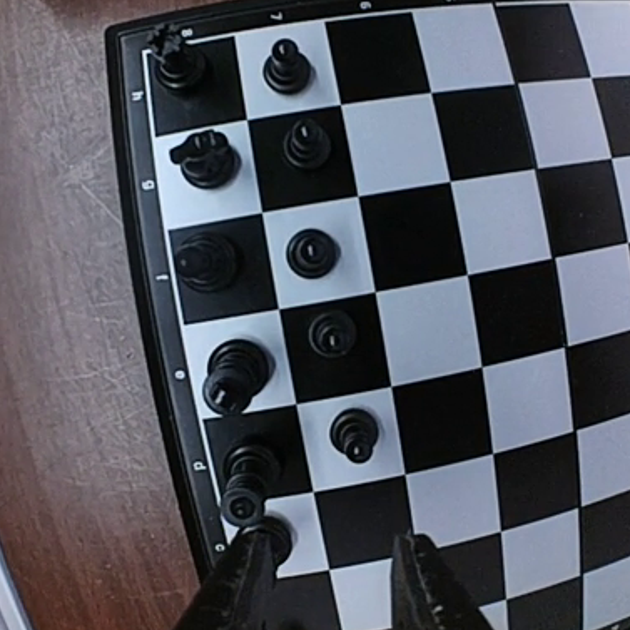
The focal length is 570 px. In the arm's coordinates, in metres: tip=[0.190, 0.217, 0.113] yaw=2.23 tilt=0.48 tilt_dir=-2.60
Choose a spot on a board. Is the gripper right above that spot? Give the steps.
Board: pixel (440, 236)
Spot straight below the gripper: (315, 444)
Gap right in the image ≈ 0.042 m
Gap up in the image ≈ 0.067 m
Image right, in the arm's axes = (cos(yaw), sin(yaw)) = (cos(2.23), sin(2.23)) = (-0.612, 0.790)
Image up, in the arm's axes = (-sin(yaw), cos(yaw)) = (-0.790, -0.612)
Move = gap right * image right + gap up * image up = 0.042 * (-0.612, 0.790) + 0.067 * (-0.790, -0.612) = (-0.079, -0.008) m
New position = tip + move = (0.190, 0.217) + (-0.079, -0.008) = (0.111, 0.209) m
Distance to move = sqrt((-0.079)^2 + (-0.008)^2) = 0.079 m
Lined up (within 0.02 m)? 0.079 >= 0.02, so no
